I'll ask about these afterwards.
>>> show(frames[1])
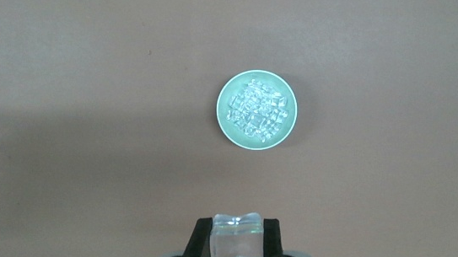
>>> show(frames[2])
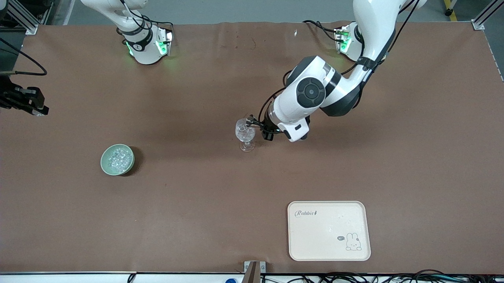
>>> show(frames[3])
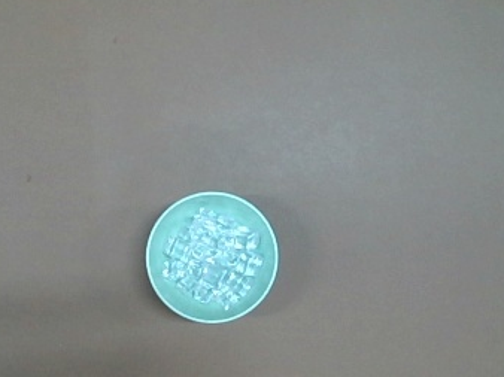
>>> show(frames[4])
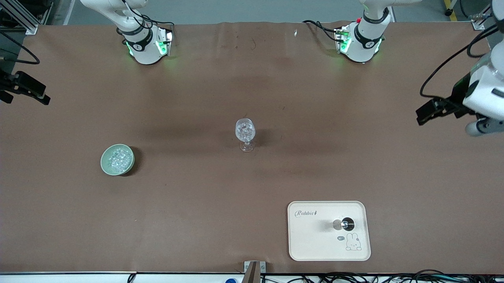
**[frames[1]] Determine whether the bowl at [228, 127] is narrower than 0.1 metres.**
No

